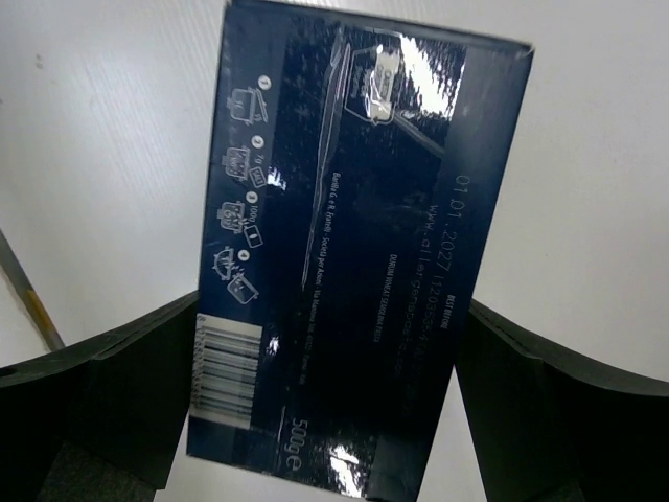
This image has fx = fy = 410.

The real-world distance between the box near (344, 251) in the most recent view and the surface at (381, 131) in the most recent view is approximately 3.4 cm.
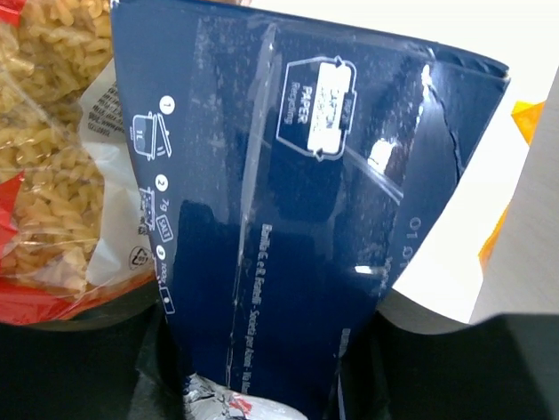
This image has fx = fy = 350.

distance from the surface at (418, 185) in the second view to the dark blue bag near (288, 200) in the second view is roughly 2.5 cm
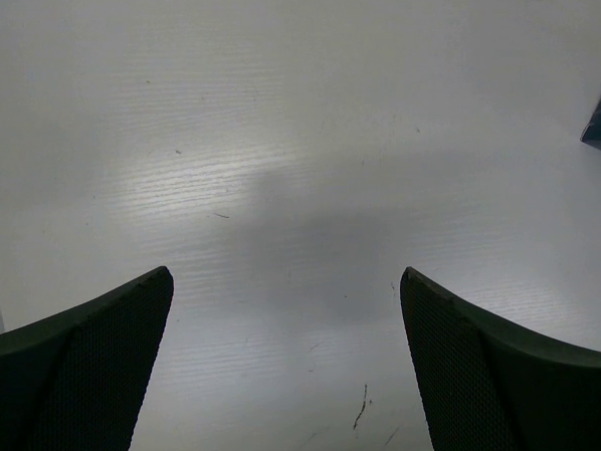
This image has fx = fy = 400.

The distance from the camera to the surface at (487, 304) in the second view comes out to 28.1 cm.
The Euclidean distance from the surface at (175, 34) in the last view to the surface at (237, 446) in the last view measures 32.0 cm.
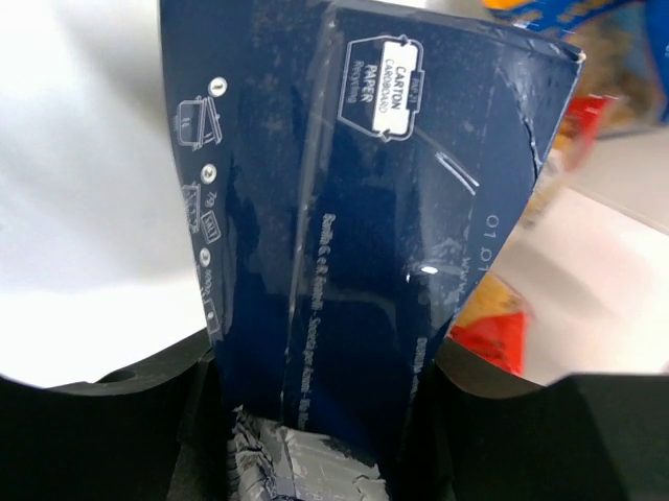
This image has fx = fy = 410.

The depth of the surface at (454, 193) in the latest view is 7.1 cm.
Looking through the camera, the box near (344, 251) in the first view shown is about 11.6 cm away.
